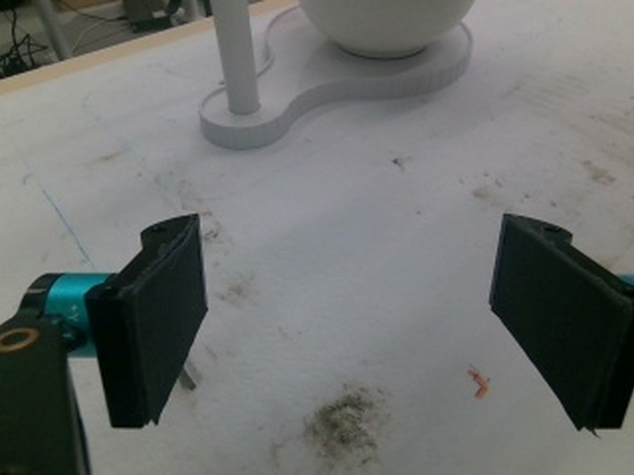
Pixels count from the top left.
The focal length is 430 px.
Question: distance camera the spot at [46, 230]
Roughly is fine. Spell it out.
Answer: twenty-two centimetres

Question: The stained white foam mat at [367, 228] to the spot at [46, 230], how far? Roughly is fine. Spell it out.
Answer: sixteen centimetres

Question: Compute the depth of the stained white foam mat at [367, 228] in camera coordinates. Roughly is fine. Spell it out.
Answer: twenty-two centimetres

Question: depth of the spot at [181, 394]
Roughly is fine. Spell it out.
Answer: sixteen centimetres

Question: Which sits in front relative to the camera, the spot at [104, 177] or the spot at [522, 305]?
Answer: the spot at [522, 305]

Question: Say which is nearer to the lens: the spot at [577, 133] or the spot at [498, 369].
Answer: the spot at [498, 369]

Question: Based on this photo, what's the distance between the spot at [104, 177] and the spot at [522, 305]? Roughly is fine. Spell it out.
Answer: twenty-three centimetres

